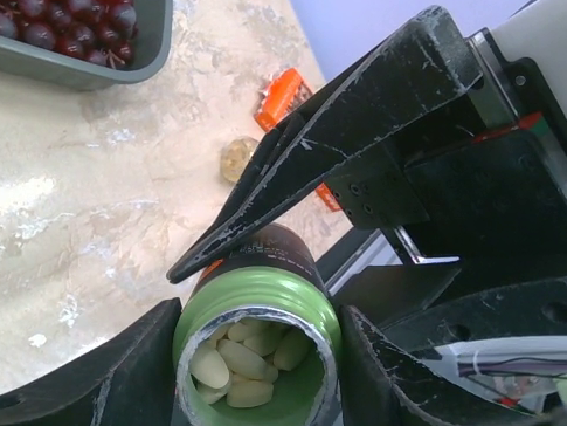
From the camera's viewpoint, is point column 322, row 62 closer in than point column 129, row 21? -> nope
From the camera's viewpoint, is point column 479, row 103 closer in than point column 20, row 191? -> yep
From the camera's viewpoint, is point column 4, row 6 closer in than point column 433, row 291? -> nope
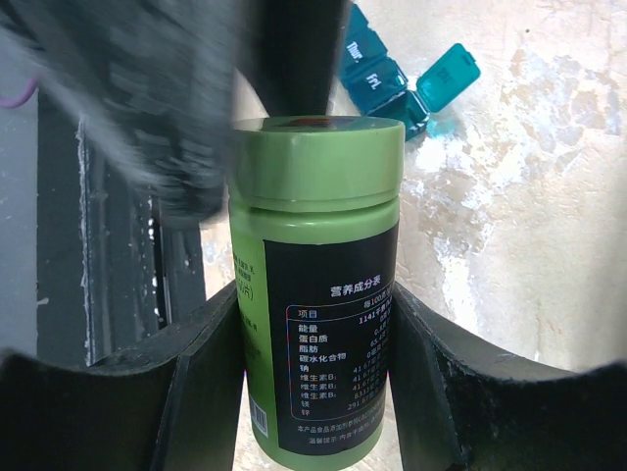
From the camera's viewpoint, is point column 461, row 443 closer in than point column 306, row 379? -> yep
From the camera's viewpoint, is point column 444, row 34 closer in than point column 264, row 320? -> nope
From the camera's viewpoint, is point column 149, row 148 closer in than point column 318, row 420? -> yep
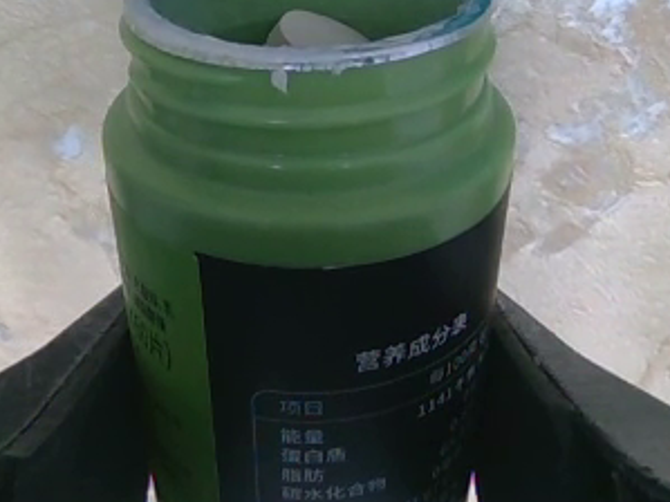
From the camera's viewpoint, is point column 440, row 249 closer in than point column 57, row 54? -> yep
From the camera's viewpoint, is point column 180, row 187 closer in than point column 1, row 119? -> yep
